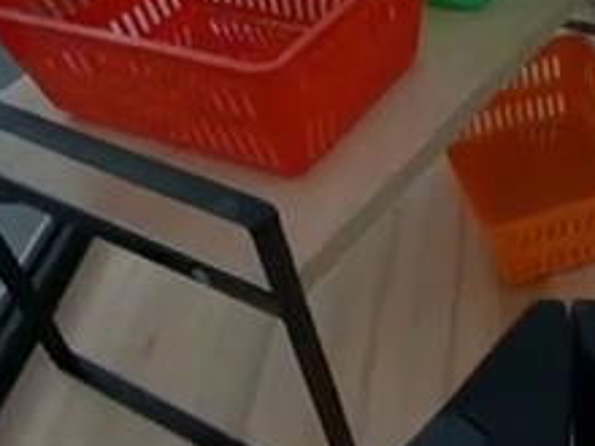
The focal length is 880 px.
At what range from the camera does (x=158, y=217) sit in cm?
32.2

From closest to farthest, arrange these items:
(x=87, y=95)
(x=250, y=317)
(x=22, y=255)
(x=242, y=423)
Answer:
(x=87, y=95), (x=242, y=423), (x=250, y=317), (x=22, y=255)

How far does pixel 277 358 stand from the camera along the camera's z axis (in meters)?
0.461

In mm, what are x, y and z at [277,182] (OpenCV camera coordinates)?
(-6, -15, 327)

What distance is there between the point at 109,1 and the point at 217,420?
199mm

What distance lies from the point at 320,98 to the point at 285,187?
0.116ft

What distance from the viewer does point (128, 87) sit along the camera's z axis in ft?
1.095

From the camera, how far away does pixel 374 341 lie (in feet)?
1.487

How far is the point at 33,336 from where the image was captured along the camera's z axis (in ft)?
1.666

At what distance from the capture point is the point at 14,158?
1.211ft

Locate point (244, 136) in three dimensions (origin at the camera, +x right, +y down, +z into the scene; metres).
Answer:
(-0.017, -0.030, 0.319)

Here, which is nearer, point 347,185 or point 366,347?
point 347,185

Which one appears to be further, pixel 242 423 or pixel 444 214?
pixel 444 214

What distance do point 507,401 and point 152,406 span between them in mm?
400

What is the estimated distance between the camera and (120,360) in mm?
488

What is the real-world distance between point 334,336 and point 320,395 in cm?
14.3

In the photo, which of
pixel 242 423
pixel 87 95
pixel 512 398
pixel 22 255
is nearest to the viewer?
pixel 512 398

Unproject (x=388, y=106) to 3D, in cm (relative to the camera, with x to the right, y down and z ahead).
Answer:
(3.6, -4.6, 34.7)

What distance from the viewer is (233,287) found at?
30.2cm

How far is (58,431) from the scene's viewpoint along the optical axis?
464mm

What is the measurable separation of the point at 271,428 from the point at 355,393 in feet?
0.138

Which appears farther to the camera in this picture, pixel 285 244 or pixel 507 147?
pixel 507 147

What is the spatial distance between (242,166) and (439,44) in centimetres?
10.4
